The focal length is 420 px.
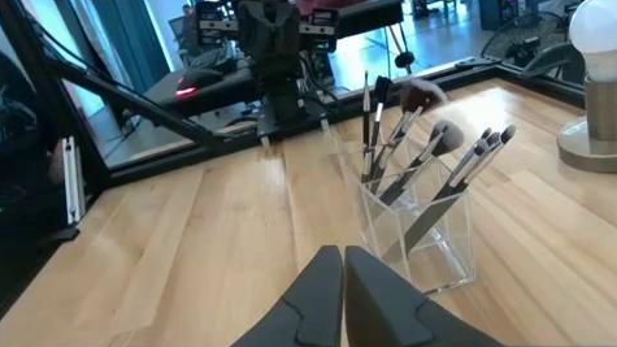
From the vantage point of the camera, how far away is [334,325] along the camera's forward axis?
0.064 meters

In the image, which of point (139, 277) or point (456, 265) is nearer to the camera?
point (456, 265)

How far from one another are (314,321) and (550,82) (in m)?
0.655

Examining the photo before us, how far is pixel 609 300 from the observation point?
0.272 metres

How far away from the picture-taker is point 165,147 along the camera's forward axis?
821mm

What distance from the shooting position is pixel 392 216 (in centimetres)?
31.1

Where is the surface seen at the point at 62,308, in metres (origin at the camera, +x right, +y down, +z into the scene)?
(-0.259, 0.143, 0.432)

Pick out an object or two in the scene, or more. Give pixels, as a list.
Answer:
- clear holder [437,255]

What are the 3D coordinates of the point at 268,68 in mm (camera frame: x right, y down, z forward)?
(-65, -170, 688)

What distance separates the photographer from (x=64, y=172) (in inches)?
28.59

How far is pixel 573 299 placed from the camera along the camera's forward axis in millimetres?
280

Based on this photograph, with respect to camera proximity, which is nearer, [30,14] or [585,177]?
[585,177]

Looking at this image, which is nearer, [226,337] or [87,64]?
[226,337]

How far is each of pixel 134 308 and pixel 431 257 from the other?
28.3 cm

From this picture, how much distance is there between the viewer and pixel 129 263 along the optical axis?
0.483 metres

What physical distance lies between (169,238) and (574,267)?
0.422 m

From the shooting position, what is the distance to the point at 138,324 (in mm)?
376

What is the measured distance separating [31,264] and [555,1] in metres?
4.796
